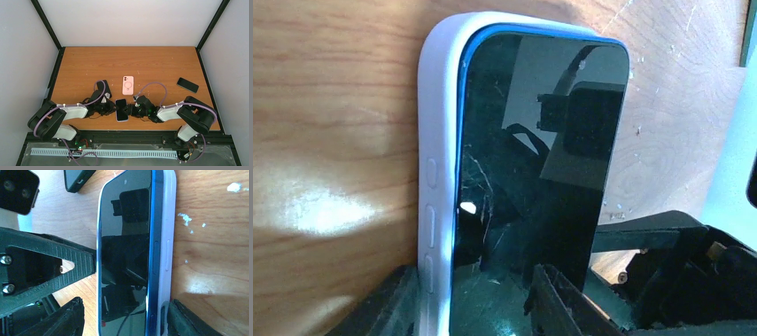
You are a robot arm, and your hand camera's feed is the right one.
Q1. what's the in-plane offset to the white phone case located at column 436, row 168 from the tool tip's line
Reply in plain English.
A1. The offset is 9 mm left and 36 mm up.

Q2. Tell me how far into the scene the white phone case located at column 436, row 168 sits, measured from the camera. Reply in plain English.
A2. 81 mm or so.

